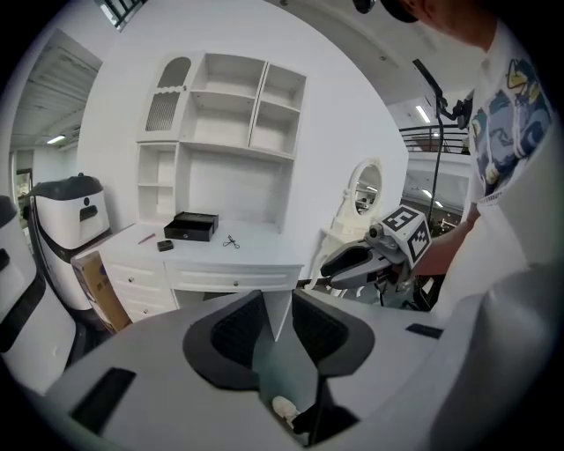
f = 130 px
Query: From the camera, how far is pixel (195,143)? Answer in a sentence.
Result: The distance from the camera to pixel (195,143) is 59.8 centimeters.
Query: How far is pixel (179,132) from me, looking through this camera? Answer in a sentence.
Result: Looking through the camera, pixel (179,132) is about 52.8 centimeters away.
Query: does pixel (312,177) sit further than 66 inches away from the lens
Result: No
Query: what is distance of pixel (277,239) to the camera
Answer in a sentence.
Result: The distance from the camera to pixel (277,239) is 82.3 centimeters.
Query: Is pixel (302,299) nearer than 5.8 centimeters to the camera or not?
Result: No
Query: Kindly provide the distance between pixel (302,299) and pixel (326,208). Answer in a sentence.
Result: As the crow flies, pixel (302,299) to pixel (326,208) is 125.0 centimeters.
